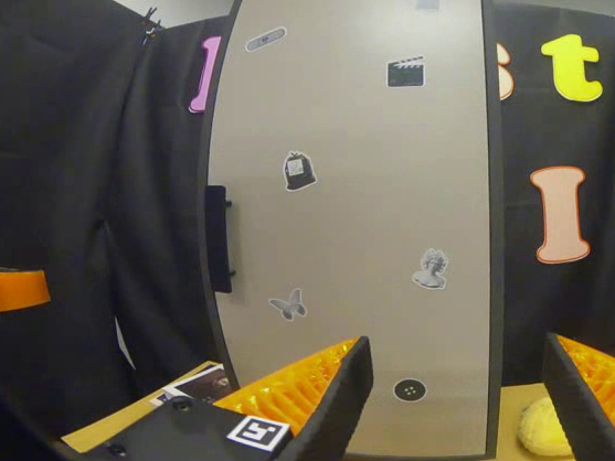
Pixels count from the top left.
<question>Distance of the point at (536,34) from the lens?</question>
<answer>Somewhere near 85.8 cm.</answer>
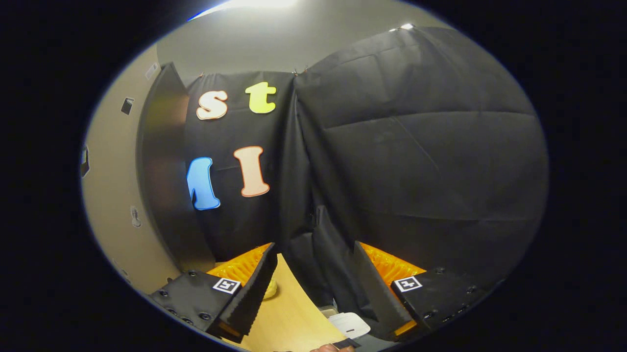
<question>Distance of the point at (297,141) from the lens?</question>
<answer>Somewhere near 89.2 cm.</answer>
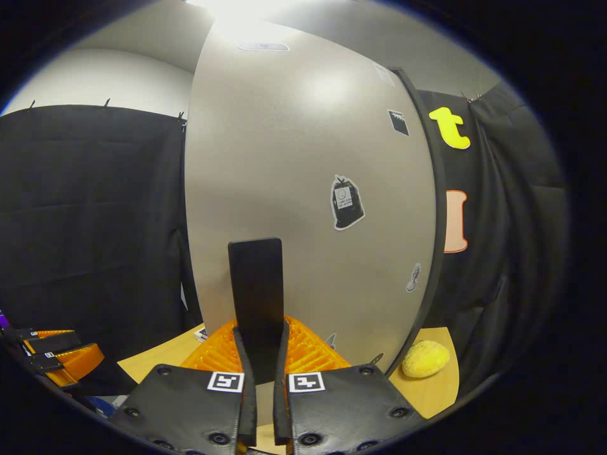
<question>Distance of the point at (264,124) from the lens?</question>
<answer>Somewhere near 14.1 cm.</answer>
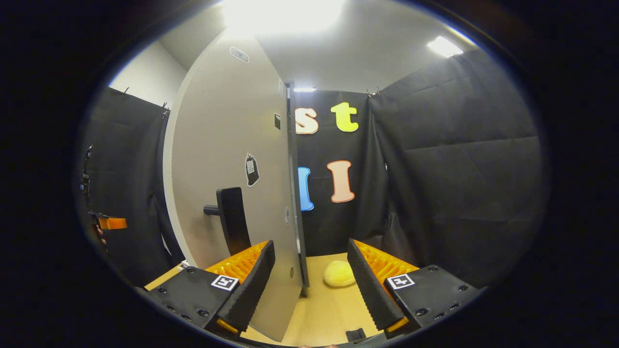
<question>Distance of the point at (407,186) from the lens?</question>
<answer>Somewhere near 77.5 cm.</answer>
